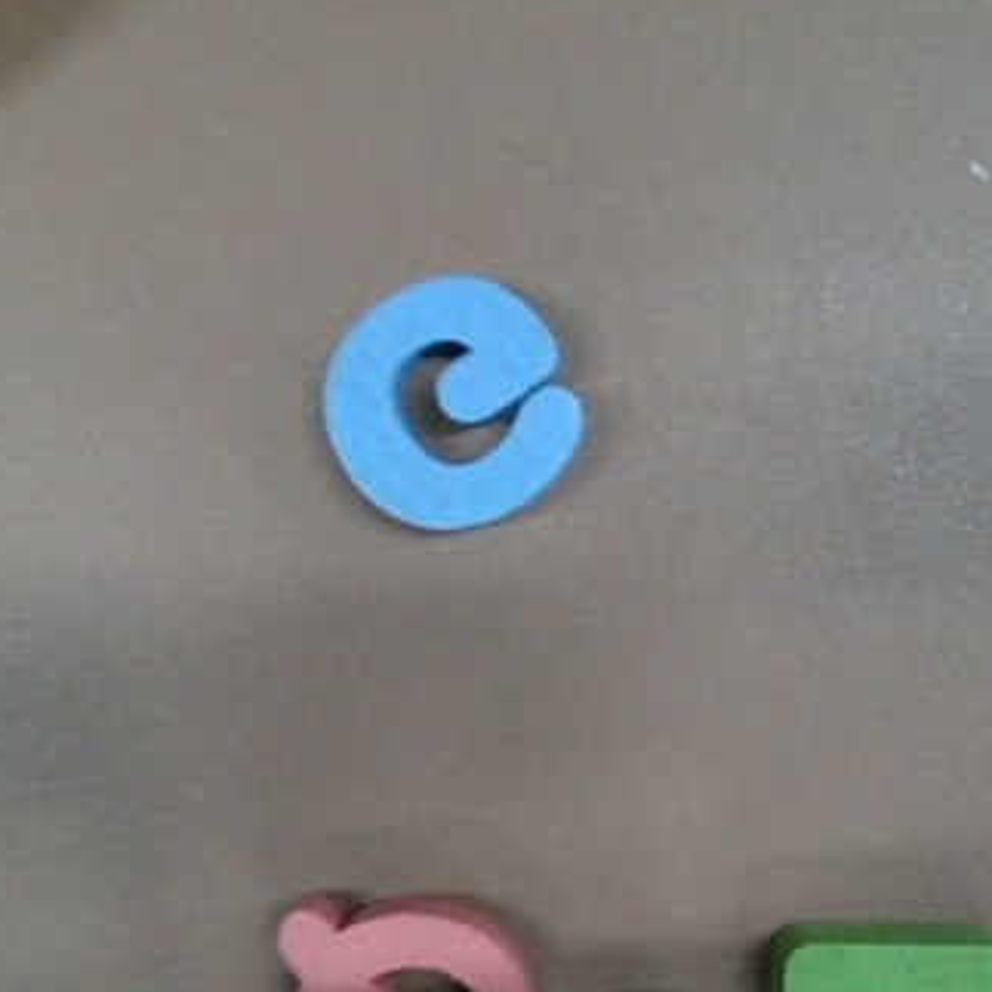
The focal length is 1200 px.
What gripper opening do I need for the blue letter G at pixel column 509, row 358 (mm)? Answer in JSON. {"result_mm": 31}
